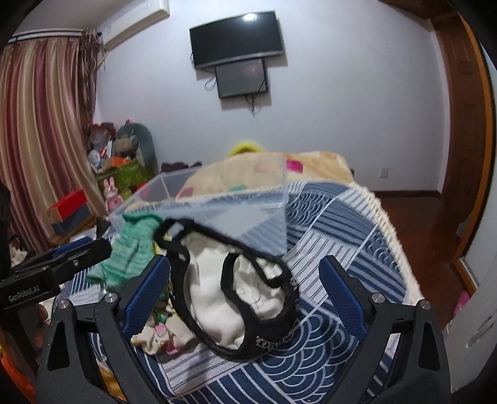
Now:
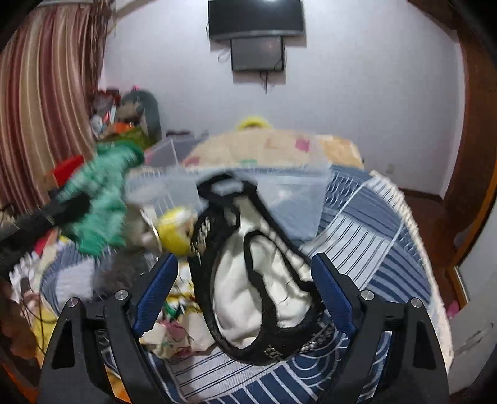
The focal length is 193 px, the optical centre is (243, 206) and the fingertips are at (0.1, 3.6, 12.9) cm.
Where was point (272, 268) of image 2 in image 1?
[245, 277]
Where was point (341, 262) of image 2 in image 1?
[308, 273]
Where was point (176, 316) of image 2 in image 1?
[165, 322]
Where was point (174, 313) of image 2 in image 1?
[164, 320]
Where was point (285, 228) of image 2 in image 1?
[258, 247]
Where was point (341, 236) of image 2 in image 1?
[310, 249]
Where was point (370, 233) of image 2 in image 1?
[337, 244]
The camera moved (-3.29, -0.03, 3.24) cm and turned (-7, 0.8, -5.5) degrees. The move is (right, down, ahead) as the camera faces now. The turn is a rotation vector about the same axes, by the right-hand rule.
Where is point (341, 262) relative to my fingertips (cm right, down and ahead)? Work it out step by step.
In image 1: (308, 273)
Lens distortion: too large to triangulate
Depth by eye ≈ 15.9 cm
Right of the camera ≈ 9.3 cm
Down from the camera ≈ 5.3 cm
Offset = (right, down, depth) − fingertips = (9.3, 5.3, 15.9) − (0.1, 3.6, 12.9) = (9.2, 1.7, 3.0) cm
Is that point where the fingertips would close? no
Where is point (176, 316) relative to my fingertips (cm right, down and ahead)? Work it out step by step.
In image 1: (165, 322)
Lens distortion: too large to triangulate
Depth by eye ≈ 11.7 cm
Right of the camera ≈ -4.8 cm
Down from the camera ≈ 8.0 cm
Offset = (right, down, depth) − fingertips = (-4.8, 8.0, 11.7) − (0.1, 3.6, 12.9) = (-4.9, 4.4, -1.2) cm
Is that point where the fingertips would close? no
